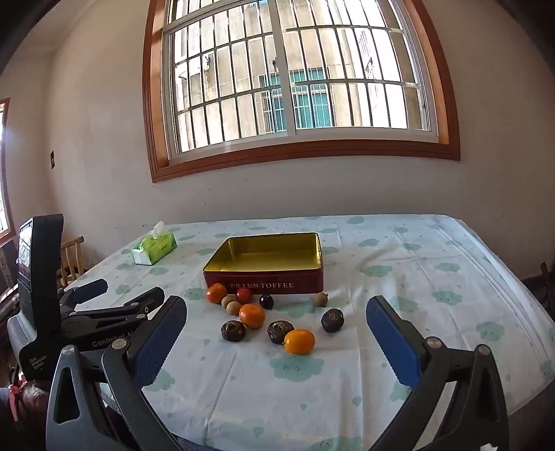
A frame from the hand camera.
Operator: Depth of the point at column 101, row 207 from the viewer?
Robot: Depth: 118.1 centimetres.
Operator: How far is the point at column 361, row 143 located from the point at column 307, row 410?
Robot: About 81.0 centimetres.
Operator: Taking depth into account, what's the distance between the point at column 208, row 346 and the point at column 422, row 215?
Robot: About 85.4 centimetres.
Operator: what's the real distance the point at column 208, row 158 to the point at column 101, row 207
Robot: About 105.7 centimetres, straight-line.
Operator: whats closer to the camera the point at column 307, row 410 or the point at column 348, row 205
Robot: I'd say the point at column 307, row 410.
Operator: what depth is the point at column 208, row 346 at
Robot: Around 28.0 centimetres.
Operator: Find the depth of the point at column 422, row 215.
Robot: It's roughly 71.6 centimetres from the lens.
Operator: Estimate depth: the point at column 361, row 143.
Robot: That's 70.5 centimetres.
